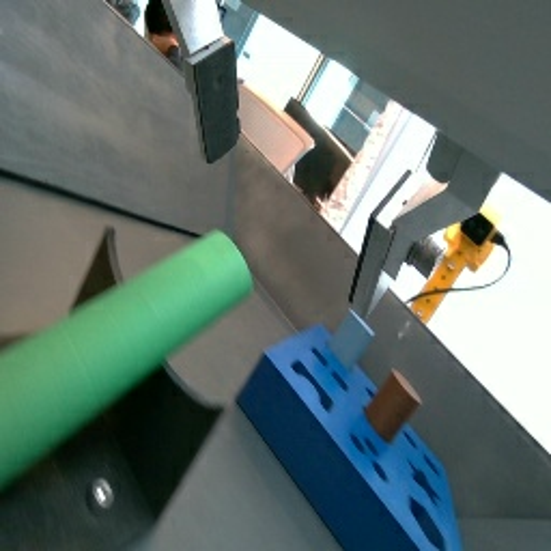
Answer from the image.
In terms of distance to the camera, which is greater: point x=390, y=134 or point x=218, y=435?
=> point x=390, y=134
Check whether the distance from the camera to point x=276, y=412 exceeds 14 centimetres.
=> yes
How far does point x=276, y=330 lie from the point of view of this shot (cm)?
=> 53.8
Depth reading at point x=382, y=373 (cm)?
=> 54.8
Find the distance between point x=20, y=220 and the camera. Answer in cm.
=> 29.3
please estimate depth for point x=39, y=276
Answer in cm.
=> 26.3
